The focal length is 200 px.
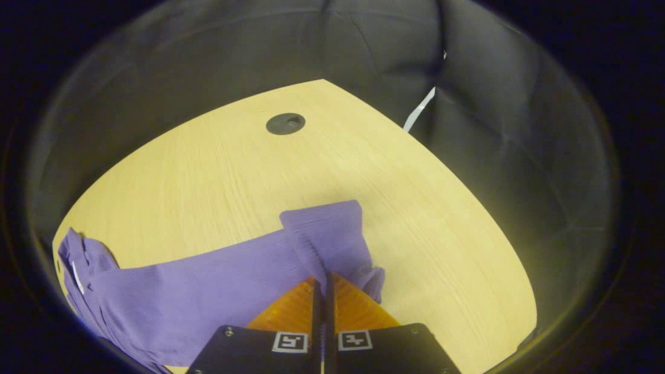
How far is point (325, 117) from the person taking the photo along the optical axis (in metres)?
0.279

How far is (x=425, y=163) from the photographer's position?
235 millimetres

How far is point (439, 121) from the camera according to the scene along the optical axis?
0.426 meters

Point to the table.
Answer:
[222,176]

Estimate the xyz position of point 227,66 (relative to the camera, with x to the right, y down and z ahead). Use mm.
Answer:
(-202, -283, 276)

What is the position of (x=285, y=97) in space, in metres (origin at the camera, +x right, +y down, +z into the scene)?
(-0.084, -0.192, 0.324)

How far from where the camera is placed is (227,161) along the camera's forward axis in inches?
8.70

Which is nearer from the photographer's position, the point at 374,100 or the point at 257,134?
the point at 257,134

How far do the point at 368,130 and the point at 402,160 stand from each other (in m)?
0.073

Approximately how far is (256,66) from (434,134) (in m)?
0.469

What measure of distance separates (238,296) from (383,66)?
0.559 meters

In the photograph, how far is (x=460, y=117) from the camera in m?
0.369

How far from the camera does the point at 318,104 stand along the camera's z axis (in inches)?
12.06

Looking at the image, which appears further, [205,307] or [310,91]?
[310,91]

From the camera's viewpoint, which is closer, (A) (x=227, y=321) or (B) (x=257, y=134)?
(A) (x=227, y=321)

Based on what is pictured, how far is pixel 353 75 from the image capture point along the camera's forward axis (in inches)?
15.77

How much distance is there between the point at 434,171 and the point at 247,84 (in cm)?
39.9

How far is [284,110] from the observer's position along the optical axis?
0.962 ft

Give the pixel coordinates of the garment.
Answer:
[222, 292]
